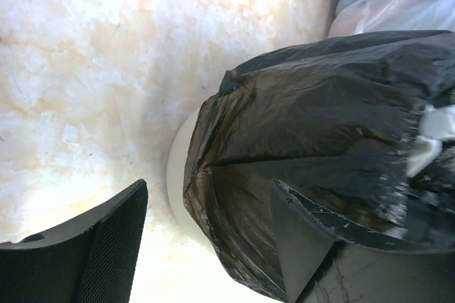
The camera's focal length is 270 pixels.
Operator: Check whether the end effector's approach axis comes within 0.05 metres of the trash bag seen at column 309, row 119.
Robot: No
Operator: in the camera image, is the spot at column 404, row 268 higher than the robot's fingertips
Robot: No.
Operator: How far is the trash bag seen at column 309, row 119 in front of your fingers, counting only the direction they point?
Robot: 3.9 centimetres along the approach axis.
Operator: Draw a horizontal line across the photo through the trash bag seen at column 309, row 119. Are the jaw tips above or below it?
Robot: In the photo, the jaw tips are below the trash bag seen at column 309, row 119.
